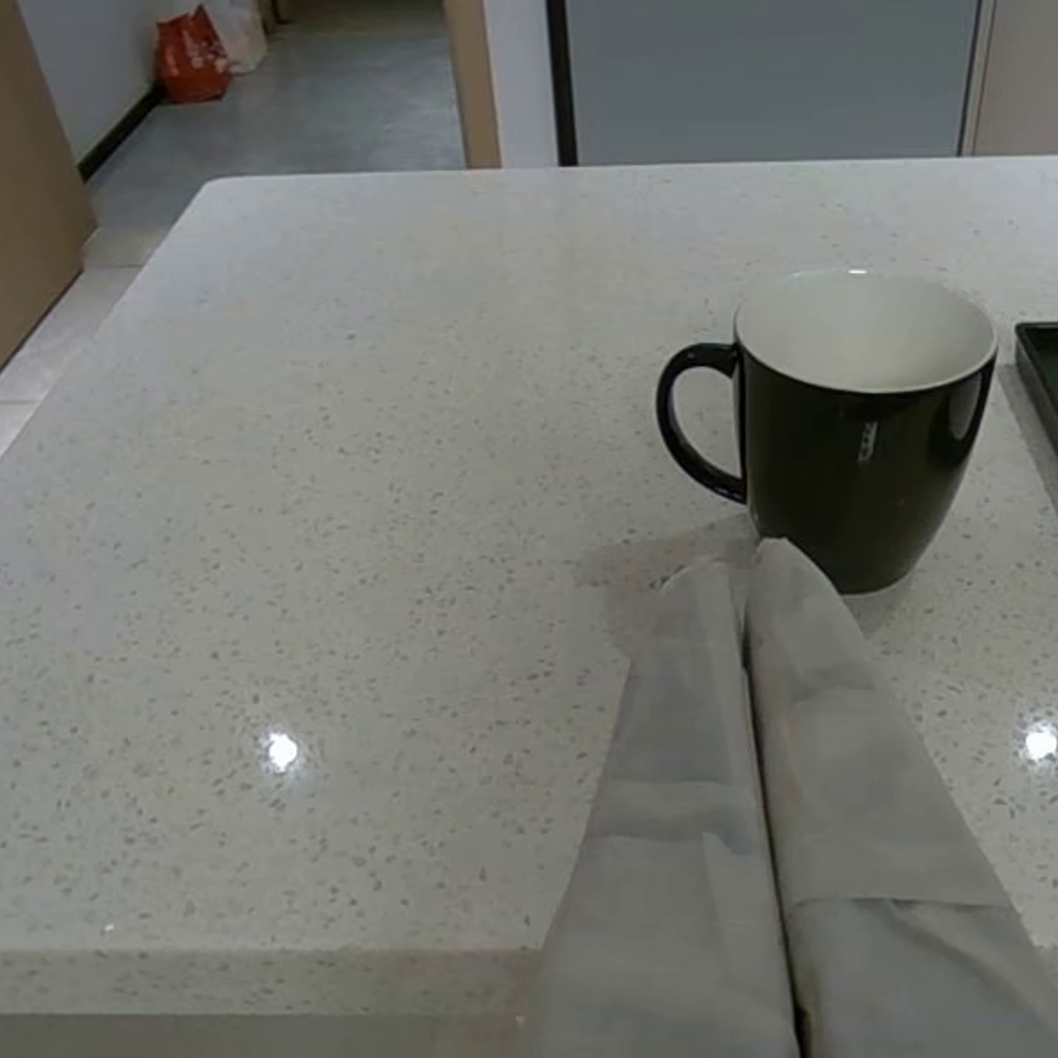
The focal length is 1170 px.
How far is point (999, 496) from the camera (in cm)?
49.5
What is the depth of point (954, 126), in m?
1.786
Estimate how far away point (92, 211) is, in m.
2.928
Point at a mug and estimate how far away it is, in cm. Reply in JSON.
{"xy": [859, 423], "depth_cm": 38.4}
